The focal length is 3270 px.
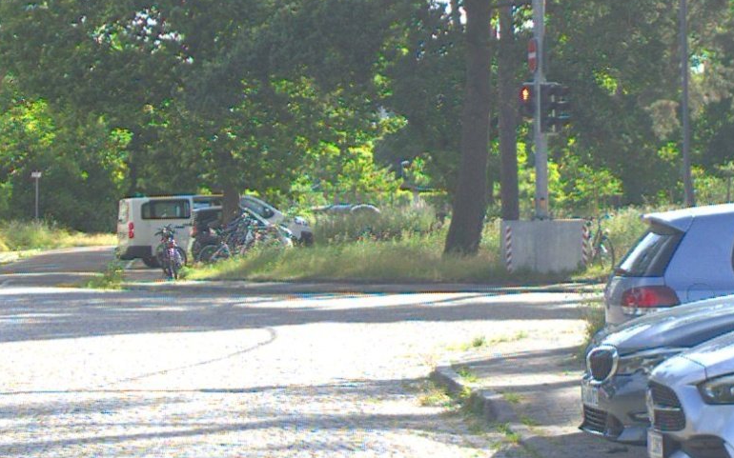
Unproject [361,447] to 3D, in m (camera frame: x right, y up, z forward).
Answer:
(-0.03, -1.33, 20.01)

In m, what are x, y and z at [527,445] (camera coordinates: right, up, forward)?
(1.03, -1.37, 20.88)

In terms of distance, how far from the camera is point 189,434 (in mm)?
20870

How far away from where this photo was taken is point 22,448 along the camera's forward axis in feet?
65.8

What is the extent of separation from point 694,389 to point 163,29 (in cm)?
5998

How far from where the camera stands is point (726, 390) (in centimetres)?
1550

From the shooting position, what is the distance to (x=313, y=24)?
62082mm

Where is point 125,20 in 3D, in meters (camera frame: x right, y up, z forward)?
(-5.92, 5.07, 79.73)

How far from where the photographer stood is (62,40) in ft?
251

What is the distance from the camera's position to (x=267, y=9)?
74675mm

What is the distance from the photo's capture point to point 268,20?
74945 millimetres

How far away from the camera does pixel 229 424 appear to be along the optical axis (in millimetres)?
21871

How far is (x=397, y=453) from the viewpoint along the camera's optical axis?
19773 millimetres
